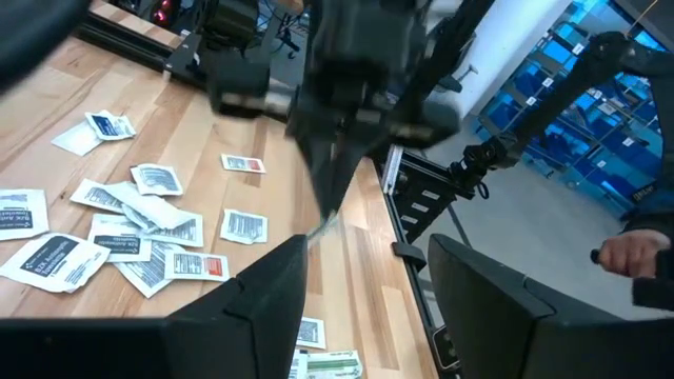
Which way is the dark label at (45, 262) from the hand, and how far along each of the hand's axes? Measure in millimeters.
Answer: left 249mm, down 91mm, forward 140mm
